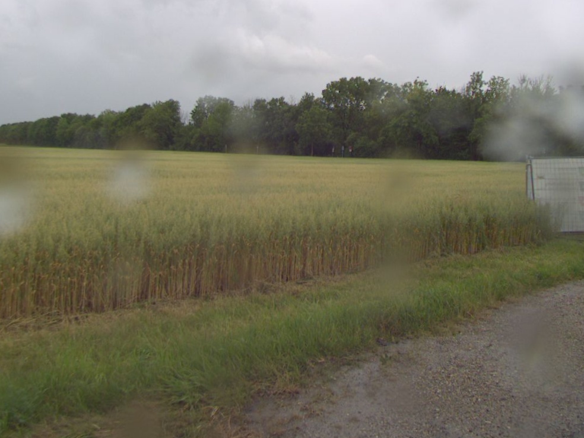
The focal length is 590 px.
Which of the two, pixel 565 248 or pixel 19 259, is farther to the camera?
pixel 565 248

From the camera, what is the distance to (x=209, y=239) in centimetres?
769

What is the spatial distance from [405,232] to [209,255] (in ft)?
13.5

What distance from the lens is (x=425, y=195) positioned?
1350 centimetres

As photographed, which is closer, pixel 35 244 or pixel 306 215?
pixel 35 244

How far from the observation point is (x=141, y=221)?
7537 millimetres

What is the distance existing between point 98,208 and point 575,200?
11.2 m

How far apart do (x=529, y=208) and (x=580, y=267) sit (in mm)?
3911

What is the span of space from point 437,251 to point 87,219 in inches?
238

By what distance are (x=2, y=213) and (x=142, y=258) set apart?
2.16m

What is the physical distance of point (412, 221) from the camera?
34.4 ft

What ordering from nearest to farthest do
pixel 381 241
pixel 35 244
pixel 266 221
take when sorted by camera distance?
pixel 35 244
pixel 266 221
pixel 381 241

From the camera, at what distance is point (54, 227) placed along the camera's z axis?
22.9ft

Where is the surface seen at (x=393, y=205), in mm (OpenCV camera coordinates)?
(1828, -245, 10717)

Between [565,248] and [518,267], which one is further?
[565,248]

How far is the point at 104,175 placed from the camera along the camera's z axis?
18.7 metres

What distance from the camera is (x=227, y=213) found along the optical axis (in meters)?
8.18

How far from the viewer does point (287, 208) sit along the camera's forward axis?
960 cm

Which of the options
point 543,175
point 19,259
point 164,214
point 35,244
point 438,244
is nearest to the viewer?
point 19,259

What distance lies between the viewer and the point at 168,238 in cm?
743

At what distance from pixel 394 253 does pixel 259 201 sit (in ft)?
8.23

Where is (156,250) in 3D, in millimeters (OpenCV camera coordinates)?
(-1655, 367, 7196)

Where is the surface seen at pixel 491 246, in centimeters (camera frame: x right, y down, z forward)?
(397, 51, 1196)
